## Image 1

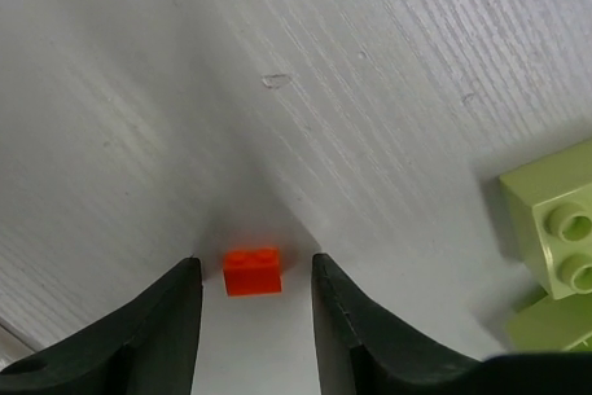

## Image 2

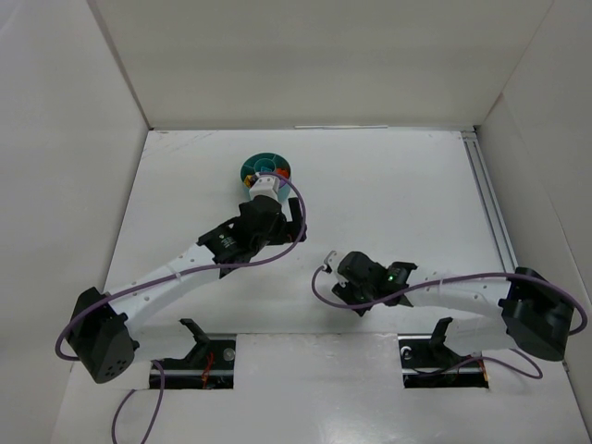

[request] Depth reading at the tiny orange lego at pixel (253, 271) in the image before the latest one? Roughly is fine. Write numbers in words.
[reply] Six inches
